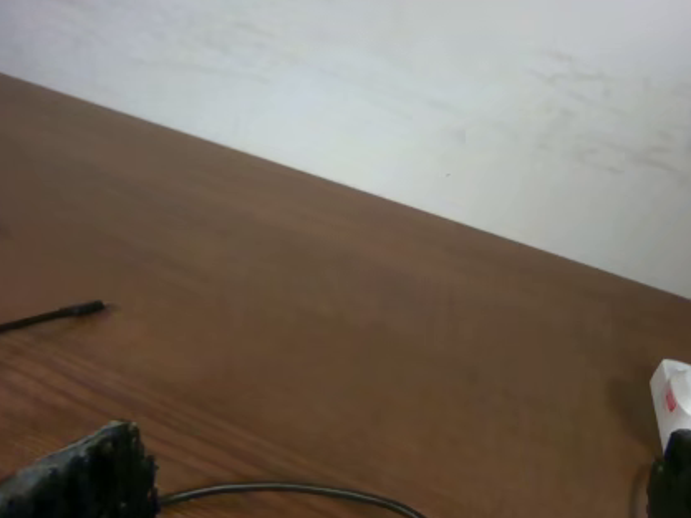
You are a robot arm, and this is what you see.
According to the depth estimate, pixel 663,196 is 53.3 cm from the camera.
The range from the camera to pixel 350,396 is 35.3 cm.
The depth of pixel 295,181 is 64.1 cm.
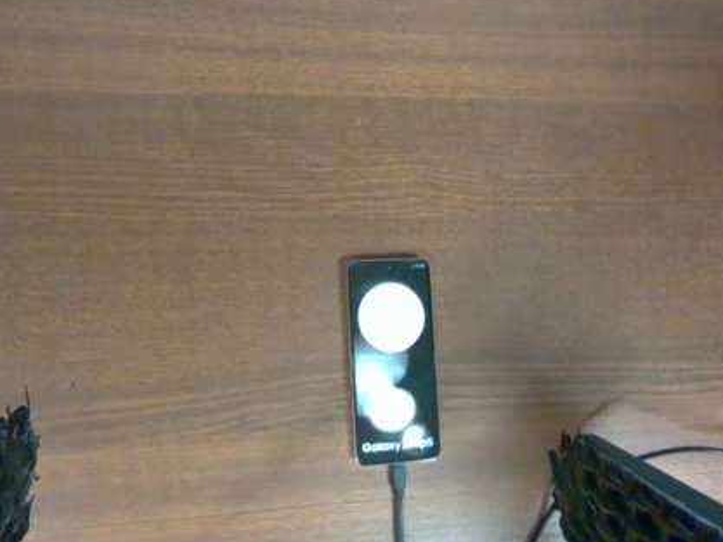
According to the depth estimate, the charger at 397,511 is 46.3 cm from the camera.
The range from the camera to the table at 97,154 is 42.4 cm.
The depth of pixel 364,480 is 45.8 cm.
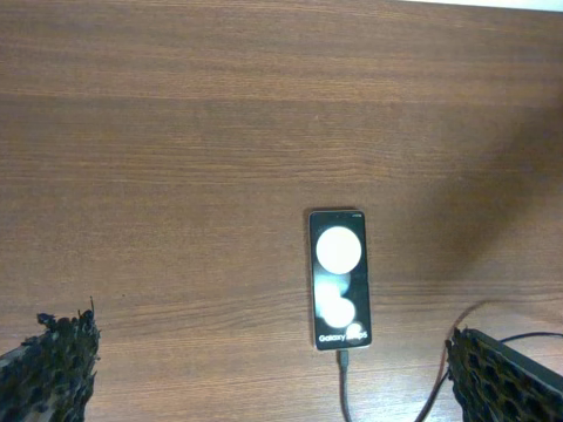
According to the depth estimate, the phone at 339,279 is 45.9 cm from the camera.
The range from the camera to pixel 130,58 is 45.2 cm.
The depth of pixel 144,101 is 44.9 cm.
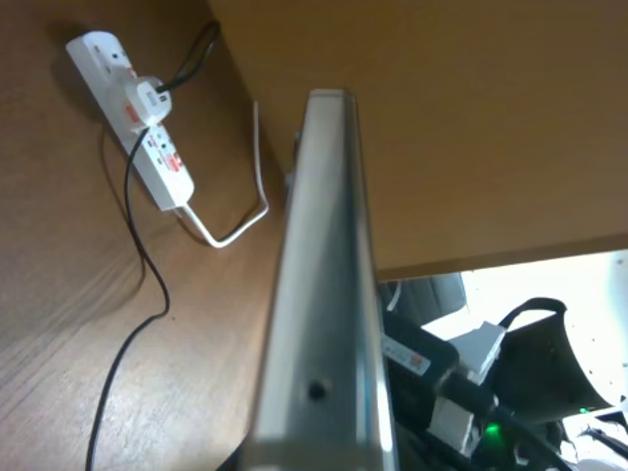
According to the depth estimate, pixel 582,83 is 69.3 cm from the camera.
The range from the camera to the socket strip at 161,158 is 52.5 cm.
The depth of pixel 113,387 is 41.7 cm.
